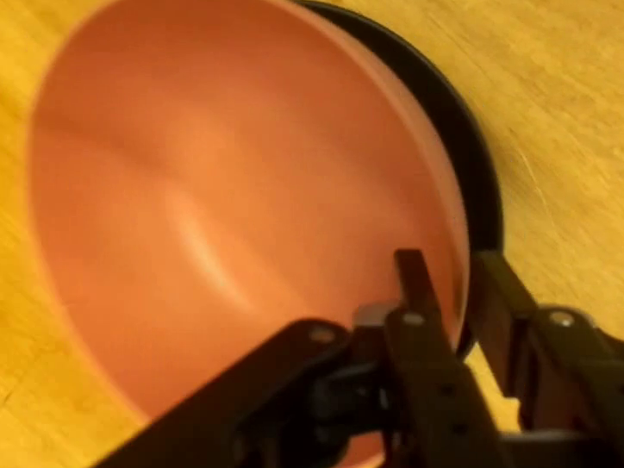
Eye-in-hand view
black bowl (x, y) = x=447, y=112
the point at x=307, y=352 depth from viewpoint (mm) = 115
